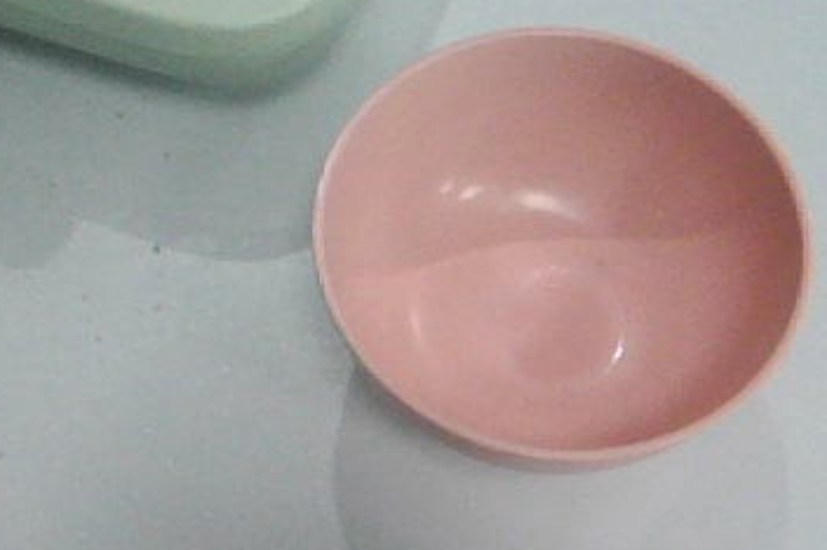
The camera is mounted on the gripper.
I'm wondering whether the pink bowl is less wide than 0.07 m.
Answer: no
